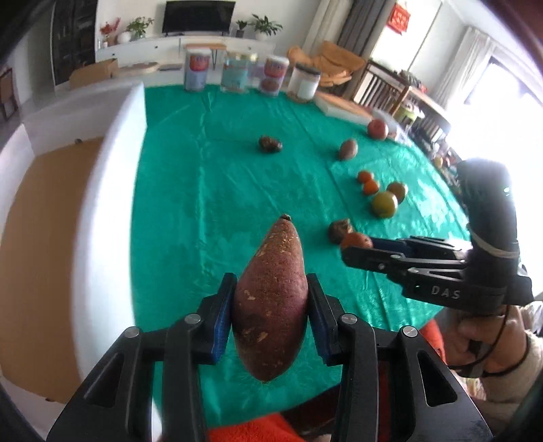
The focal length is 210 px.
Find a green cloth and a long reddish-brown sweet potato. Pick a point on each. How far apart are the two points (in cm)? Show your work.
Green cloth: pixel (238, 176), depth: about 31.2 cm
Long reddish-brown sweet potato: pixel (272, 299), depth: about 8.6 cm
Offset across the image: about 11.6 cm
Depth offset = 31.2 - 8.6 = 22.6 cm
Distance = sqrt(offset across the image^2 + depth offset^2) = sqrt(11.6^2 + 22.6^2) = 25.4 cm
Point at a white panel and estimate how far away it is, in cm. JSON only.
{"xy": [112, 204], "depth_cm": 15.8}
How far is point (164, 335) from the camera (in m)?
0.07
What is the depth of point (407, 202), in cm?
41.1
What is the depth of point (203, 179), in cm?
29.3
